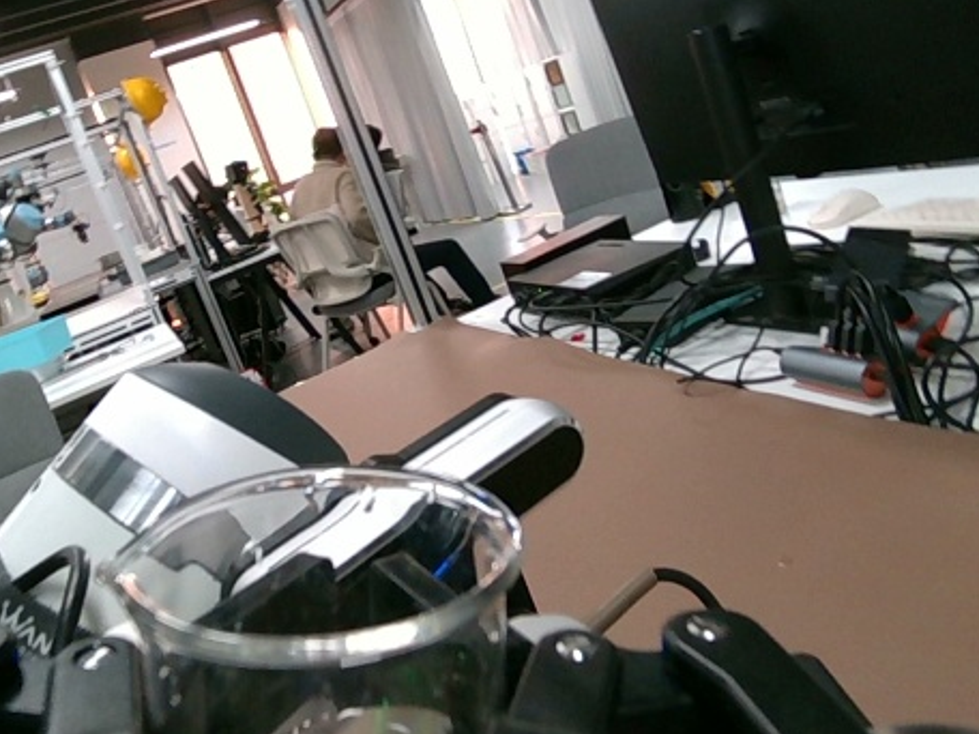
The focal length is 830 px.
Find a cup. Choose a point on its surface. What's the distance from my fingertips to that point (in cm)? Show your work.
Where the fingertips would meet: pixel (358, 570), depth ≈ 16.4 cm
Cup: pixel (314, 608), depth ≈ 13.2 cm
Forward = object depth − fingertip depth = 13.2 − 16.4 = -3.2 cm
Right of the fingertips ≈ -0.5 cm
Down from the fingertips ≈ -0.5 cm
Total distance = √(forward² + right² + down²) = √((-3.2)² + (-0.5)² + (-0.5)²) = 3.3 cm
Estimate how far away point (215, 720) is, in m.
0.093
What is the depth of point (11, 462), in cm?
201.4
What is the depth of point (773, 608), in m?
0.483
